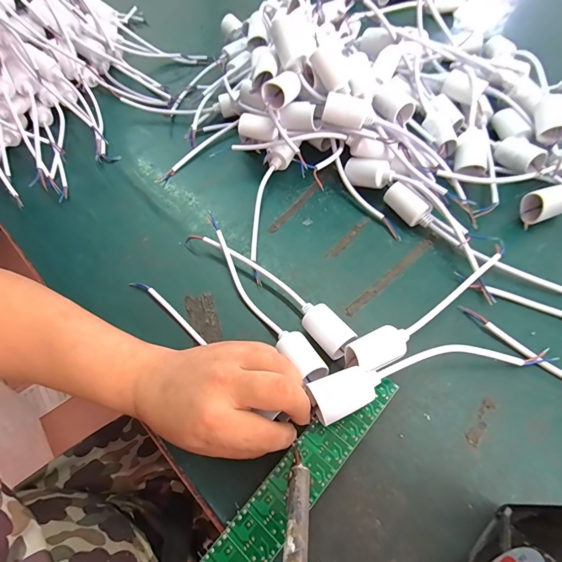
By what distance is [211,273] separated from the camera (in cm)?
36.7

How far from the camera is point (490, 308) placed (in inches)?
13.05

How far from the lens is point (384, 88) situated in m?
0.412

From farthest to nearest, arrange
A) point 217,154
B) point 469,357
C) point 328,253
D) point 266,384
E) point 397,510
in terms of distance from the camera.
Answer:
point 217,154 → point 328,253 → point 469,357 → point 397,510 → point 266,384

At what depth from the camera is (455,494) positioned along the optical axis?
25.4 cm

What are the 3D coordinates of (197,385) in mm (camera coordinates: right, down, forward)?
(-57, 71, 229)

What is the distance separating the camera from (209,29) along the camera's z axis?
86.7 centimetres

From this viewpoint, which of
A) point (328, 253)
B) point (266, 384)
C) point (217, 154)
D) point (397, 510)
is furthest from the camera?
point (217, 154)

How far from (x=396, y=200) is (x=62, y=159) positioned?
1.404 ft

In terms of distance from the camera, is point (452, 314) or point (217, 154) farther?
point (217, 154)

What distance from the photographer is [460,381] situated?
29.6 centimetres

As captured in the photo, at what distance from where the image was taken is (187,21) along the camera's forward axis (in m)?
0.854

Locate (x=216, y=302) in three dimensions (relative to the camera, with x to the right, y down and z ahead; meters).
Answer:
(-0.065, 0.022, 0.346)

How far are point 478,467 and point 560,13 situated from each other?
0.720m

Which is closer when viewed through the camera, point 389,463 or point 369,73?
point 389,463

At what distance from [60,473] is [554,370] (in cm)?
51.3

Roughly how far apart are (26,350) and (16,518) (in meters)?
0.113

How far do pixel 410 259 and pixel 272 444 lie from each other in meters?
0.233

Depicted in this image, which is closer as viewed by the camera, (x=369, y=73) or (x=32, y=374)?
(x=32, y=374)

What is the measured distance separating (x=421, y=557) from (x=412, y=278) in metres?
0.227

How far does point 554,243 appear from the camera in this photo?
37.0 centimetres

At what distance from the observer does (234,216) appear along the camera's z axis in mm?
402

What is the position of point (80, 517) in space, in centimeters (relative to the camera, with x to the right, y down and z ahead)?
(-16.9, 19.9, 27.2)
